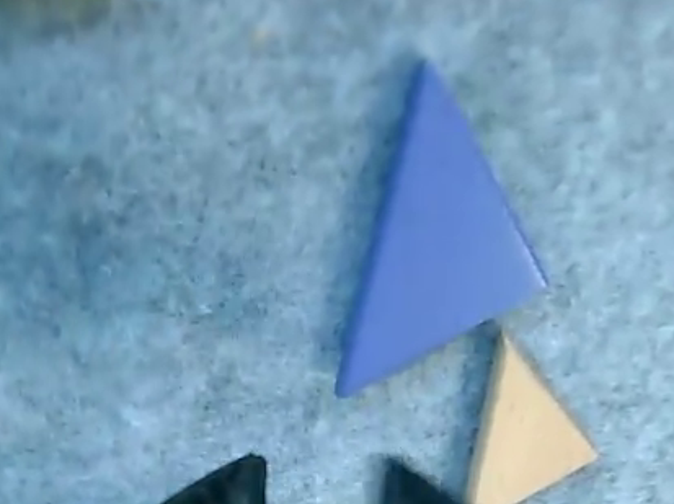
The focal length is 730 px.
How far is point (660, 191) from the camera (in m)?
0.140
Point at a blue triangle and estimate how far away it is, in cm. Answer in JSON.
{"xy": [451, 266], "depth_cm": 14.1}
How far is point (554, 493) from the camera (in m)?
0.169
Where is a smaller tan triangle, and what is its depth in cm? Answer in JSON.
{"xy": [531, 446], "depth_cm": 15.5}
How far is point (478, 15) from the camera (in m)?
0.129
